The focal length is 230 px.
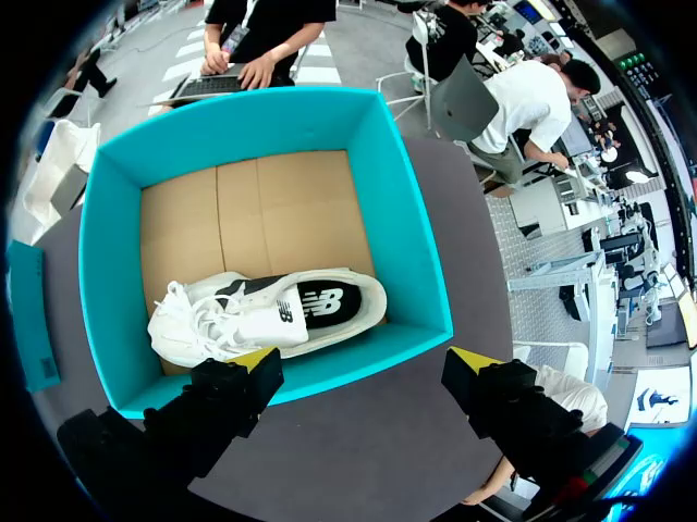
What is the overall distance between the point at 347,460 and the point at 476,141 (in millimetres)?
1216

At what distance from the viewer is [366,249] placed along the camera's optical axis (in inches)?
13.32

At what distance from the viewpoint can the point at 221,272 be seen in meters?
0.262

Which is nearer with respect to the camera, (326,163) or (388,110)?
(388,110)

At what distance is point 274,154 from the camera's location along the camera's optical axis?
301mm

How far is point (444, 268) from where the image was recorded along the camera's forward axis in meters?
0.396

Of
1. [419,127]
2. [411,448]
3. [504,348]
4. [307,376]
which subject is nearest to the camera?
[307,376]

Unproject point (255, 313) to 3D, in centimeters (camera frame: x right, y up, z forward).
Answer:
(-10.1, -4.3, 19.2)

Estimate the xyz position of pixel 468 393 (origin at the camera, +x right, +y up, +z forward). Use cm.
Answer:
(4.3, -5.2, 7.8)

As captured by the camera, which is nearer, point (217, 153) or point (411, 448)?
point (217, 153)

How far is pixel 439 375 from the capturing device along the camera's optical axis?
1.183ft

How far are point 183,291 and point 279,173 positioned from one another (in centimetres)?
21.4

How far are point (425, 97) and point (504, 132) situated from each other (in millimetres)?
706

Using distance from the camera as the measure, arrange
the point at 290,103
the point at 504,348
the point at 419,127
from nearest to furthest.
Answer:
the point at 290,103, the point at 504,348, the point at 419,127

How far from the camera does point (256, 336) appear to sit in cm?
19.0

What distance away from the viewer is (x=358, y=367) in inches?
7.24

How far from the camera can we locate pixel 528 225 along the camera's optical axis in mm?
1691

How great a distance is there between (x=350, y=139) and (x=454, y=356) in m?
0.332

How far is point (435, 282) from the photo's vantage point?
0.219m

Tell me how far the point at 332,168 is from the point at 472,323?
1.231ft

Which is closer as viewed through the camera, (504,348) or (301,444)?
(301,444)

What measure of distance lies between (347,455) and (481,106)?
1131 millimetres

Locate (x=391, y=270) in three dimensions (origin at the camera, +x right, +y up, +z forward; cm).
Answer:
(3.5, -0.3, 29.5)
